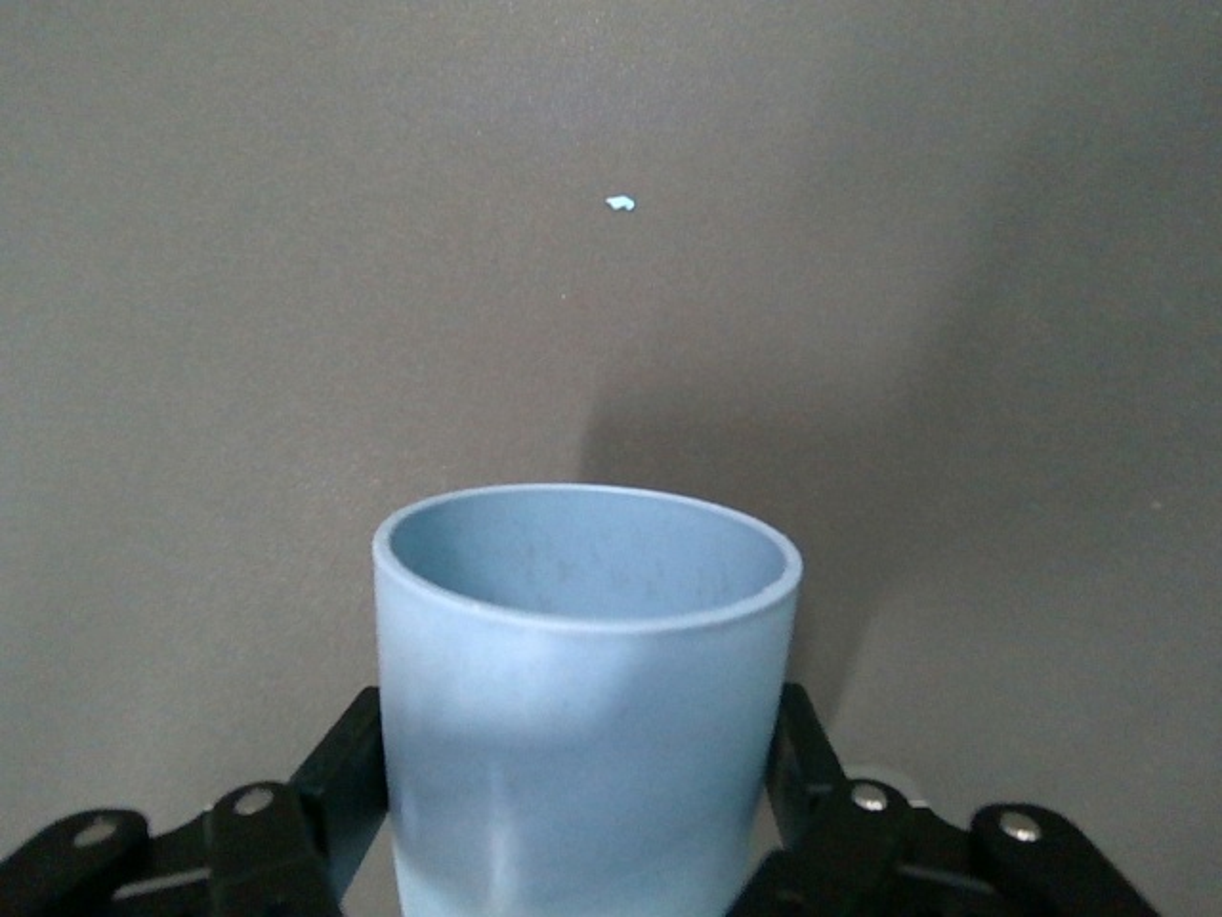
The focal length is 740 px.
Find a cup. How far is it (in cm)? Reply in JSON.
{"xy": [583, 639], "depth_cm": 10.1}
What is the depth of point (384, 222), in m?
0.205
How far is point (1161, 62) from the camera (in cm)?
19.0
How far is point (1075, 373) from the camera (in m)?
0.200
